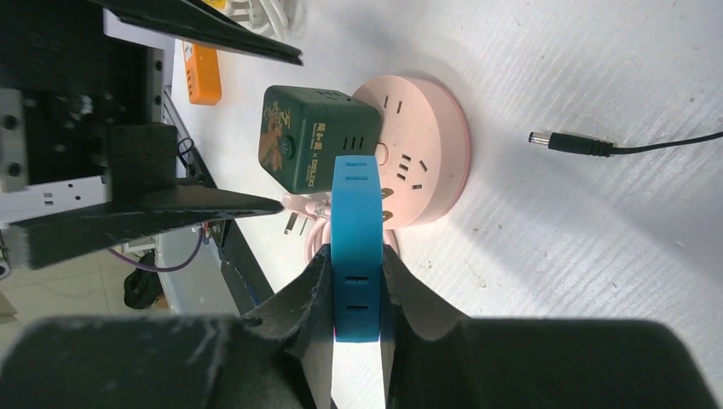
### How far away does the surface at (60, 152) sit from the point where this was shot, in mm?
approximately 181 mm

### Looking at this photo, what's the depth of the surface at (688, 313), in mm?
approximately 151 mm

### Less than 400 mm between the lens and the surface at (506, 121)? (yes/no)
yes

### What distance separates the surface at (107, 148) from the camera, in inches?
approximately 7.6 in

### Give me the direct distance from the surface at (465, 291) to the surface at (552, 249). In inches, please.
approximately 2.5 in

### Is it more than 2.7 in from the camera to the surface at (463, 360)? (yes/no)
no

